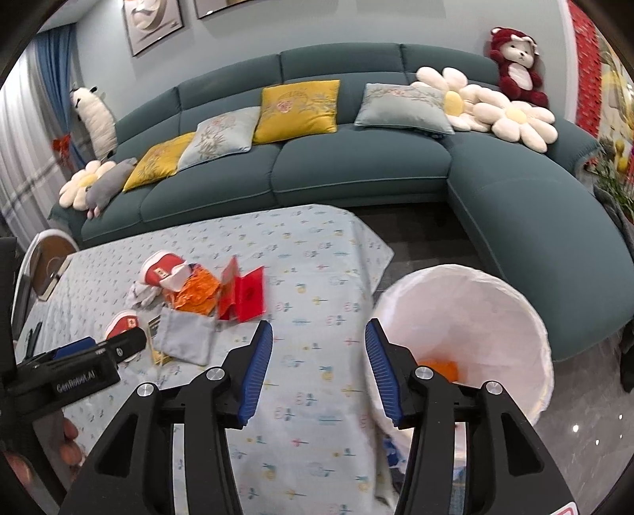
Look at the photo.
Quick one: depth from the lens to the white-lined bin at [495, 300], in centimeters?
28.7
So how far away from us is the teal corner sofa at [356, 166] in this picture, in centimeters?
82.5
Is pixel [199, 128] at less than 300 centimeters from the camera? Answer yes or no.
Yes
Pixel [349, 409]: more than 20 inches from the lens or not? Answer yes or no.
No
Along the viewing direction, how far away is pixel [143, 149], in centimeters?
123.1
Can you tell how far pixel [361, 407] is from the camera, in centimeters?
22.7
